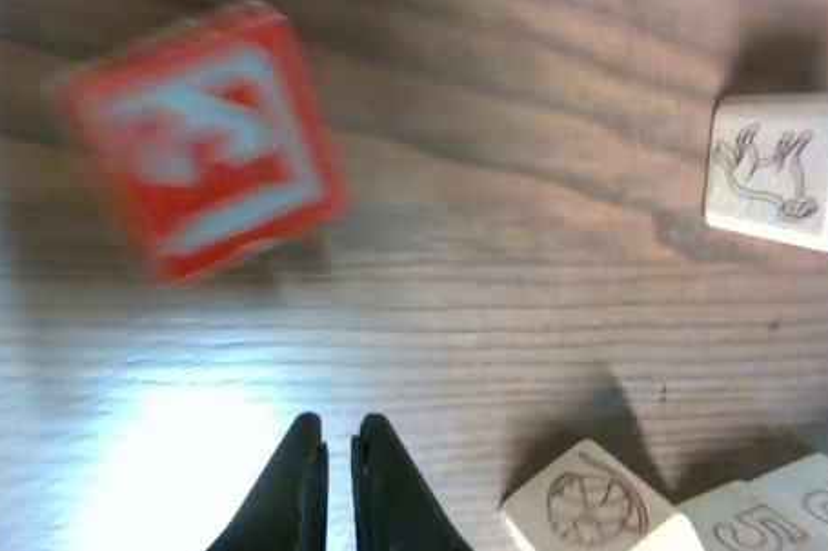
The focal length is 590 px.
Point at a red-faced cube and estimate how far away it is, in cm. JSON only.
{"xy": [191, 111], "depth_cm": 7.8}
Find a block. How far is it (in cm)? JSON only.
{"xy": [588, 517], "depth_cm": 13.2}
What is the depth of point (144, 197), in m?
0.078
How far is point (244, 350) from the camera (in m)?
0.119
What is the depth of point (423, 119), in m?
0.119
